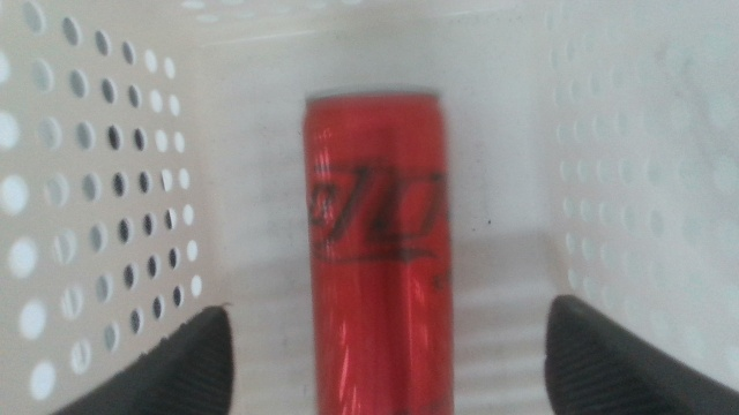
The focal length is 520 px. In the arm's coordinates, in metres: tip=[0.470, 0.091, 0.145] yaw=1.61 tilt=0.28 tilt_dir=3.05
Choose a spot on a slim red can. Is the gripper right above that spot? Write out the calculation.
Slim red can: at (375, 254)
Where the gripper would land: (376, 281)
Offset right in the picture: about 0.000 m
Offset up in the picture: about 0.010 m
Picture right, in the arm's axes = (cos(yaw), sin(yaw)) = (cos(1.61), sin(1.61)) = (-0.039, 0.999)
Picture up, in the arm's axes = (-sin(yaw), cos(yaw)) = (-0.999, -0.039)
Move = offset right * picture right + offset up * picture up = 0.000 * (-0.039, 0.999) + 0.010 * (-0.999, -0.039) = (-0.010, 0.000) m
New position = tip + move = (0.470, 0.091) + (-0.010, 0.000) = (0.460, 0.091) m
Distance to move = sqrt((-0.010)^2 + 0.000^2) = 0.010 m
Lined up (within 0.02 m)? 0.010 < 0.02, so yes
